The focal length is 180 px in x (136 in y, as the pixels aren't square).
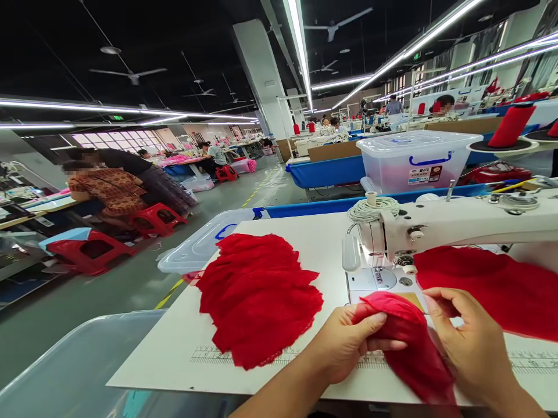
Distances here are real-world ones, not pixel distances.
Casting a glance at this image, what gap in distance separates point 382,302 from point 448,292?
0.090 m

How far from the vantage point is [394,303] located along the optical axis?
0.234 m

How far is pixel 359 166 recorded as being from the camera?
178.1cm

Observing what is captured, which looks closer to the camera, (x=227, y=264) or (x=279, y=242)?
(x=227, y=264)

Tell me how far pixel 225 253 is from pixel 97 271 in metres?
2.747

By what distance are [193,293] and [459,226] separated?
546 millimetres

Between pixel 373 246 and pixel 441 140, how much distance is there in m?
0.852

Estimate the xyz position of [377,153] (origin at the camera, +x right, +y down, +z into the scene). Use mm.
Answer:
(457, -346, 786)

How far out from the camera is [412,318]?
0.705ft

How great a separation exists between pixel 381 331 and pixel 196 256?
32.21 inches

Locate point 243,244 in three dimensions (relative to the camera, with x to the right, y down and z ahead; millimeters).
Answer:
(-79, 110, 457)

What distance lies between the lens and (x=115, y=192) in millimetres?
2856

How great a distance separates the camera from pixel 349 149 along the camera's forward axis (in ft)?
5.515

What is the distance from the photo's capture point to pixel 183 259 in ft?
2.913

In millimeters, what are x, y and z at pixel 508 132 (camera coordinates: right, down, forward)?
(509, -230, 323)

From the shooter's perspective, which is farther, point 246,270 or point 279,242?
point 279,242

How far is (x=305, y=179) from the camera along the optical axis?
69.67 inches

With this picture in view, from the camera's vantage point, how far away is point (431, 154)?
645 millimetres

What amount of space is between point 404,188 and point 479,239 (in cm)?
69.1

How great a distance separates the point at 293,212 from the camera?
850 millimetres
